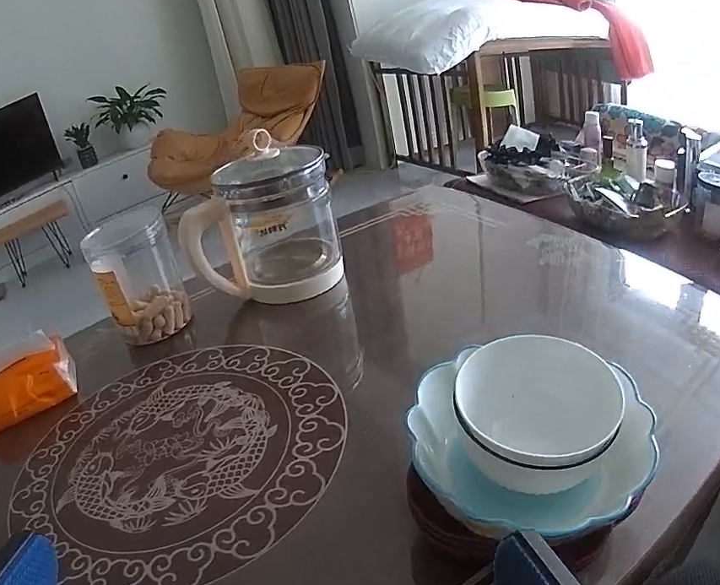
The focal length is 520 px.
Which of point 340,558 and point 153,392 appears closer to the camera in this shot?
point 340,558

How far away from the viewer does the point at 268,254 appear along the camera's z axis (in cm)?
66.9

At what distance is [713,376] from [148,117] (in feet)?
9.749

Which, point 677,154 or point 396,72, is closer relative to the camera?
point 677,154

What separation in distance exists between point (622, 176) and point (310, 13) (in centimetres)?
208.5

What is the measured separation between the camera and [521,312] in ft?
1.973

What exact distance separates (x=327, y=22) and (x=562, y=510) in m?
2.714

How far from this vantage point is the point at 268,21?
2677 millimetres

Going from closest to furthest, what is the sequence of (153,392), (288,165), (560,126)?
(153,392), (288,165), (560,126)

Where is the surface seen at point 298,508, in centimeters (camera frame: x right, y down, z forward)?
(-4.7, 17.4, 39.3)

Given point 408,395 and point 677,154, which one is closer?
point 408,395

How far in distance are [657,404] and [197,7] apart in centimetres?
321.6

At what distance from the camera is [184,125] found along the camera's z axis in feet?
9.625

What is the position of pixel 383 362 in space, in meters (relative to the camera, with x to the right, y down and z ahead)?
(0.026, 0.074, 0.552)

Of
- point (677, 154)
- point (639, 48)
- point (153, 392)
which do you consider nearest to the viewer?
point (153, 392)

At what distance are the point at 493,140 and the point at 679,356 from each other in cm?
202.2

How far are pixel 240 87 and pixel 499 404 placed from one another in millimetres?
2635

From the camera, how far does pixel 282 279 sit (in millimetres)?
684

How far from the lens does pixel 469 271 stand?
702 millimetres

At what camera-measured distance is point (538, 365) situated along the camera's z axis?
355 millimetres

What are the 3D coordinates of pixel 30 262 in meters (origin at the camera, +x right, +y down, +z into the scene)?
(-1.810, -0.238, 2.494)

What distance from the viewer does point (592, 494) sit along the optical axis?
0.287m

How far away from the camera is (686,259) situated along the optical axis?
0.793m
